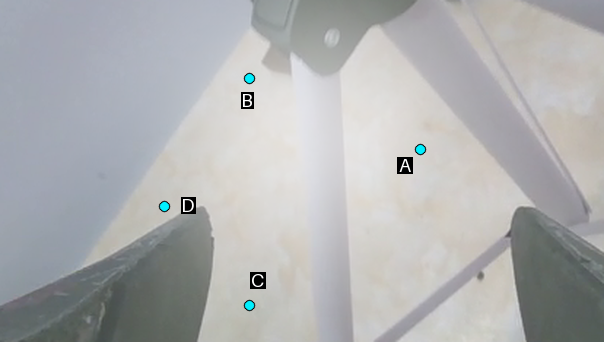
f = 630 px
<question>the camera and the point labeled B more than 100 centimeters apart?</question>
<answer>No.</answer>
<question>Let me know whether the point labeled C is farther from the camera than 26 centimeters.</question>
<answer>Yes.</answer>
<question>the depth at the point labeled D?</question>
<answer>Depth: 56.0 centimeters.</answer>
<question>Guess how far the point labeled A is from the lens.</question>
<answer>Its depth is about 42.5 centimeters.</answer>
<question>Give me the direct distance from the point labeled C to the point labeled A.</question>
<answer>I get 16.3 centimeters.</answer>
